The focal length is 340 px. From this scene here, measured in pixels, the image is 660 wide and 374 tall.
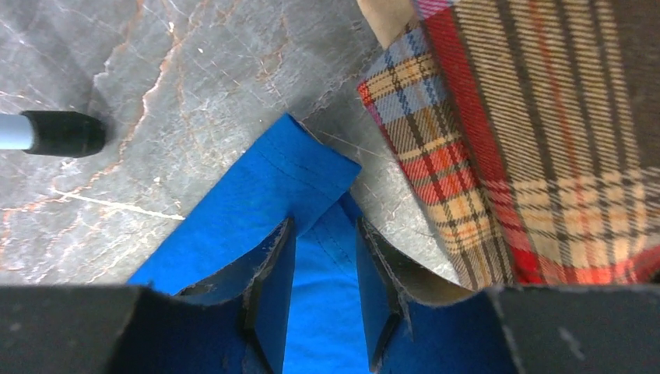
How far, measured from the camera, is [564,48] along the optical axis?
0.06m

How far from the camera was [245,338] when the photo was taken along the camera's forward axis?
0.210 ft

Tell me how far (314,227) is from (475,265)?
7.3 cm

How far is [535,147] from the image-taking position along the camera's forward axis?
76mm

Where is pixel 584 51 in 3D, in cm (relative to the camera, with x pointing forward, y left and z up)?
(6.3, -4.8, 2.6)

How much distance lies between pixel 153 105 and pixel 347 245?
10.9 cm

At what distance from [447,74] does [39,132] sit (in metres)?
0.15

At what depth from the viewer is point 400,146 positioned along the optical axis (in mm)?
103

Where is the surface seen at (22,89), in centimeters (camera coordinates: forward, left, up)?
(15.0, 13.7, 4.4)

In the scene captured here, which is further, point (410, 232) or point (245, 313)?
point (410, 232)

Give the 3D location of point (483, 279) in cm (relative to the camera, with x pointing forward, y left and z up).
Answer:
(12.8, -5.9, -3.5)

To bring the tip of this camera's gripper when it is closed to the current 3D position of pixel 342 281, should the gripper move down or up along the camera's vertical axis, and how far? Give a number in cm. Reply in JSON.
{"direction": "down", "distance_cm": 3.1}

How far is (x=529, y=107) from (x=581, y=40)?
1.5 cm

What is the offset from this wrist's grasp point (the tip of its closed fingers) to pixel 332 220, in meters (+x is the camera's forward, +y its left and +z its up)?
(0.011, -0.004, 0.002)

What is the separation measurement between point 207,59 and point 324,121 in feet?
0.18

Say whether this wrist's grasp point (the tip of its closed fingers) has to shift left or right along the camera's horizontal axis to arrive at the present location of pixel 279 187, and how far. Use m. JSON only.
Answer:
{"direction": "left", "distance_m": 0.021}

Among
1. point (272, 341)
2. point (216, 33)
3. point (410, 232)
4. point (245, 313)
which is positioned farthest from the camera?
point (410, 232)

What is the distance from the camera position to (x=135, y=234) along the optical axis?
0.17 metres

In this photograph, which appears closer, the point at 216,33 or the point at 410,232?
the point at 216,33

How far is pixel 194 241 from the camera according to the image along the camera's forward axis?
6.61 inches

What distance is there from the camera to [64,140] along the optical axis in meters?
0.14

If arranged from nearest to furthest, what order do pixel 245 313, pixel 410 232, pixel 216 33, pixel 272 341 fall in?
pixel 245 313, pixel 272 341, pixel 216 33, pixel 410 232

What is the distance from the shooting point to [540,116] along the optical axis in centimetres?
7.2

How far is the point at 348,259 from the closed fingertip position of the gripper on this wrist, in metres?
0.03

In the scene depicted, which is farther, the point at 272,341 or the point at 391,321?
the point at 272,341

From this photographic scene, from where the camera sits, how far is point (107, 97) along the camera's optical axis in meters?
0.15
